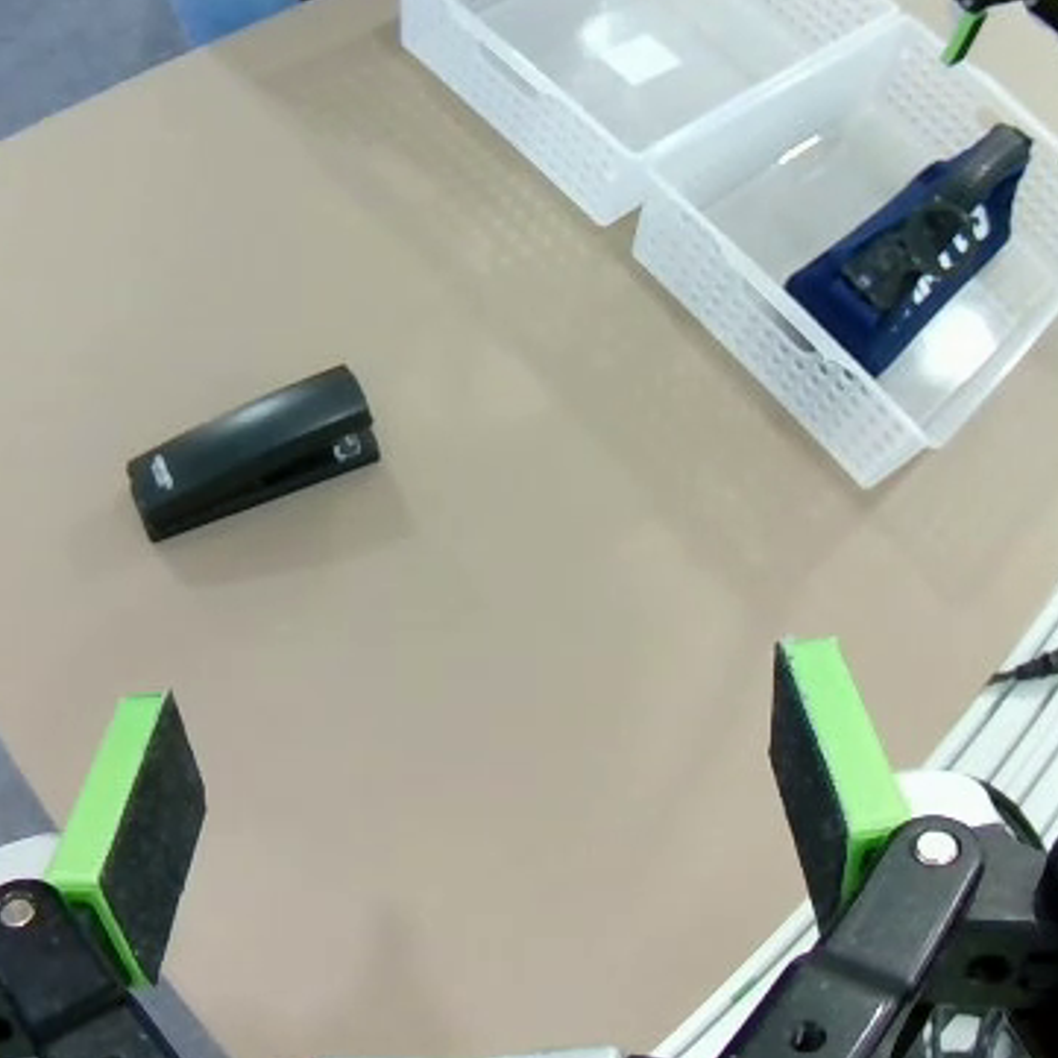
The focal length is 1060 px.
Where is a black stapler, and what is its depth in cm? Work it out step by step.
Location: (300, 435)
Edge pixels: (132, 495), (366, 410)
Size in pixels = sqrt((366 - 132)^2 + (495 - 410)^2) = 249 px
Physical size: about 11.4 cm
Distance = focal length * physical size / size in pixels = 1060 * 11.4 / 249 = 48.5 cm
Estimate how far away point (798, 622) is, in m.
0.502
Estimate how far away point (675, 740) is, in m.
0.468
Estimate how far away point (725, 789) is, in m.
0.457
